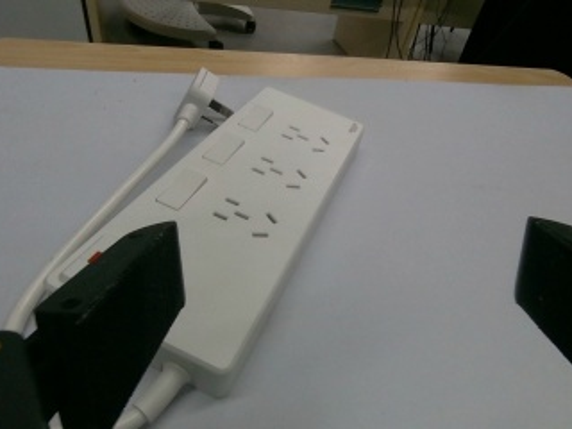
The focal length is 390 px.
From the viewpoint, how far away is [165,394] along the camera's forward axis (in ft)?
0.50

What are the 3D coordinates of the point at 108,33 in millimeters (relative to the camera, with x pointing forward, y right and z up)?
(1649, -735, 754)

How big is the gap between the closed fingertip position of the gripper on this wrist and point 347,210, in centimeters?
15.2

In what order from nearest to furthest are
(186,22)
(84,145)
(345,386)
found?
1. (345,386)
2. (84,145)
3. (186,22)

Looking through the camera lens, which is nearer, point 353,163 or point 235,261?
point 235,261

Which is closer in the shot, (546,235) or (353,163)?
(546,235)

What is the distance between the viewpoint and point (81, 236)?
0.20 m

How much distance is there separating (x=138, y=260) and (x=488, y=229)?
265 mm

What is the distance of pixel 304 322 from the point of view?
0.20m

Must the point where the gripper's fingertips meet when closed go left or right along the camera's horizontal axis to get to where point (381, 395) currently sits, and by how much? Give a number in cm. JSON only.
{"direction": "right", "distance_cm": 2.8}

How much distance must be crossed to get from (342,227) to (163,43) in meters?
1.71

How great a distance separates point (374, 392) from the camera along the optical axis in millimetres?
178

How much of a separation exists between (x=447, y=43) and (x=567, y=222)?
6.960ft

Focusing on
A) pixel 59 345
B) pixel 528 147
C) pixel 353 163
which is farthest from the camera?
pixel 528 147

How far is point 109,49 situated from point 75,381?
1.334 feet

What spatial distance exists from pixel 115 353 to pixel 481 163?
0.34 metres

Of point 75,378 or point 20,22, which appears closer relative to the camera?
point 75,378

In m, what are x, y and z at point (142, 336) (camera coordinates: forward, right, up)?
(0.080, -0.029, -0.025)

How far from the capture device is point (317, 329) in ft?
0.64

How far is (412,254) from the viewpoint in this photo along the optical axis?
24.3 cm

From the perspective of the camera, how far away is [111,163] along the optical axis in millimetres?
252

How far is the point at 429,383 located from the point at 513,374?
0.05m

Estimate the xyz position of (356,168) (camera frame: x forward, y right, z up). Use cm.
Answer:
(29.7, 5.5, 3.5)

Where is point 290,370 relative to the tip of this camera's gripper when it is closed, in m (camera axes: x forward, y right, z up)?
(0.066, -0.014, -0.065)

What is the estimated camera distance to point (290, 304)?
0.20 m

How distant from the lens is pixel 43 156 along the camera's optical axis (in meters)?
0.25

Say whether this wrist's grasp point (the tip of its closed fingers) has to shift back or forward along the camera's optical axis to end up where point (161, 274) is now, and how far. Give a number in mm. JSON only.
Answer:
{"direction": "back", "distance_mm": 24}
